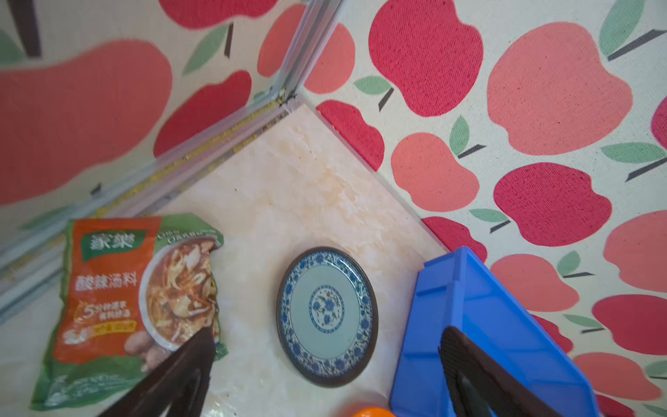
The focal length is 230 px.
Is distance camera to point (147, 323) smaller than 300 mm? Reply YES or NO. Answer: YES
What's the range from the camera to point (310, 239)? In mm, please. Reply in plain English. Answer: Looking through the camera, point (310, 239) is about 339 mm away.
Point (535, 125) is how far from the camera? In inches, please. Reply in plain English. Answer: The distance between the lens and point (535, 125) is 14.3 in.
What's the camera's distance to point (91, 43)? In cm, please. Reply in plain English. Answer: The z-distance from the camera to point (91, 43) is 15.8 cm.
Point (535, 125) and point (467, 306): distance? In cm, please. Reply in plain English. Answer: The direct distance between point (535, 125) and point (467, 306) works out to 31.2 cm.
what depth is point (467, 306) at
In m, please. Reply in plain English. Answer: In camera coordinates, point (467, 306) has a depth of 0.441 m.
